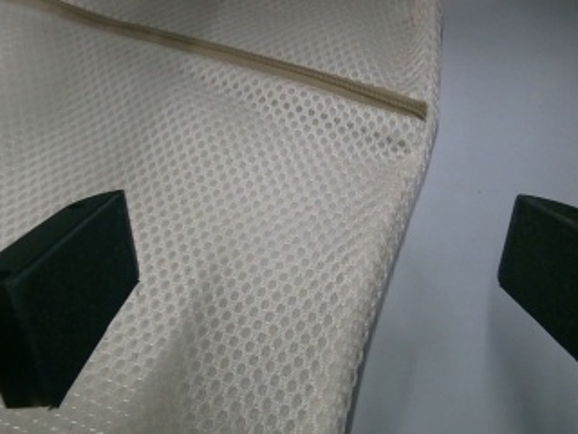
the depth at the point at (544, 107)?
164 mm
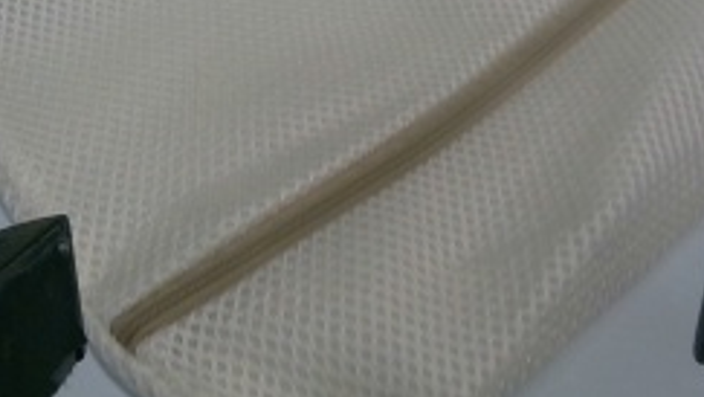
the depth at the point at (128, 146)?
187 mm
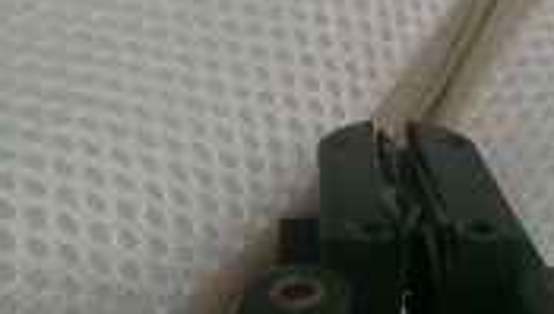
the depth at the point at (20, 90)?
103 mm
